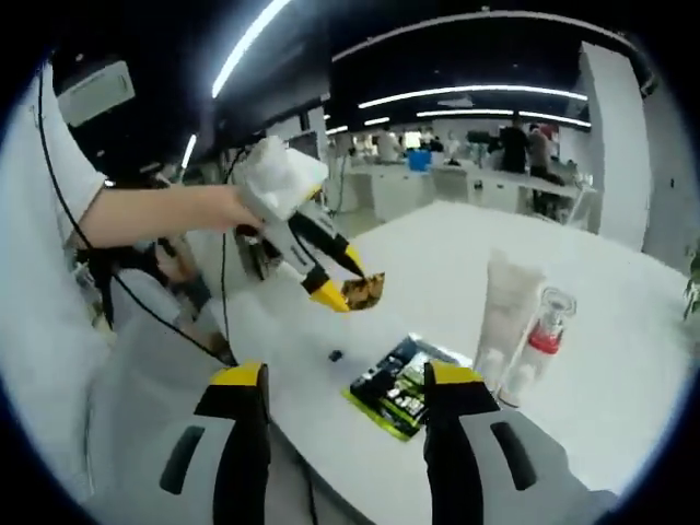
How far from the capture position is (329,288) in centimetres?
26.4

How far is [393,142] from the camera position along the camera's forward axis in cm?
401.7

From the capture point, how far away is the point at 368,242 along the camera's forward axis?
0.778m

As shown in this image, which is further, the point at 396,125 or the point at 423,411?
the point at 396,125

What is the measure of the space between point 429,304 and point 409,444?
28.5cm

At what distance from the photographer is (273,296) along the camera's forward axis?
1.797 feet

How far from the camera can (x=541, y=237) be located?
0.617 meters

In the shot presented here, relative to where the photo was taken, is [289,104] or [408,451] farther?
[289,104]

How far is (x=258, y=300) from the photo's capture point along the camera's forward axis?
543mm

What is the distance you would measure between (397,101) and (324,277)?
17.682ft

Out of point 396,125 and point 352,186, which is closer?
point 352,186

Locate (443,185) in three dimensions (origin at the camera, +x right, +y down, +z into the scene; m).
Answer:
(0.898, -0.721, 1.926)

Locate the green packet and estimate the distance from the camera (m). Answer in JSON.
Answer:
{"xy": [400, 389], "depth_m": 0.276}

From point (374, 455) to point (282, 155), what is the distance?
12.99 inches

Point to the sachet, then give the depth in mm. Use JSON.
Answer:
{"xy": [364, 290], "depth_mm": 295}

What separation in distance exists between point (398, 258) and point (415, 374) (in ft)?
1.282

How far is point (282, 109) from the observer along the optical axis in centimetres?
56.6

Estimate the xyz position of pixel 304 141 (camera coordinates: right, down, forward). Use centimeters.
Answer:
(-13.0, -38.2, 64.9)

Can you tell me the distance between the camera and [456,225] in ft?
2.668
